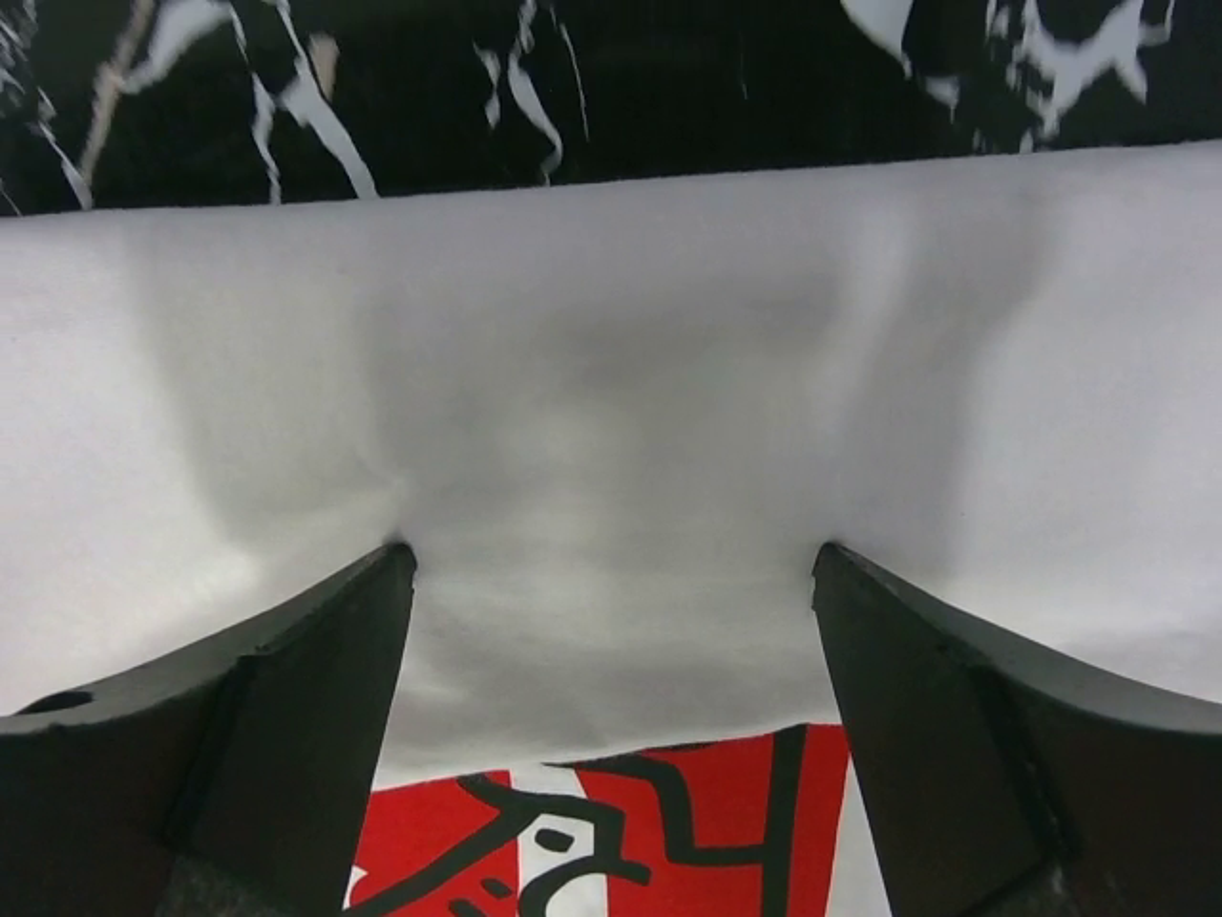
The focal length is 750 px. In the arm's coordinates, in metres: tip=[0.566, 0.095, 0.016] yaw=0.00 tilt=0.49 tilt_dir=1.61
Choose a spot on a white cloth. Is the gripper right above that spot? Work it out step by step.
White cloth: at (617, 400)
Going straight down, the gripper lands at: (609, 564)
Error right in the picture ~ 0.002 m
Error up in the picture ~ 0.034 m
Picture right, in the arm's axes = (cos(yaw), sin(yaw)) = (cos(0.00), sin(0.00)) = (1.000, 0.000)
Picture up, in the arm's axes = (-sin(yaw), cos(yaw)) = (0.000, 1.000)
Move = error right * picture right + error up * picture up = 0.002 * (1.000, 0.000) + 0.034 * (0.000, 1.000) = (0.002, 0.034) m
Goal = tip + move = (0.566, 0.095) + (0.002, 0.034) = (0.568, 0.129) m
Distance to move = sqrt(0.002**2 + 0.034**2) = 0.034 m
Lined up (within 0.02 m)? 0.034 >= 0.02, so no
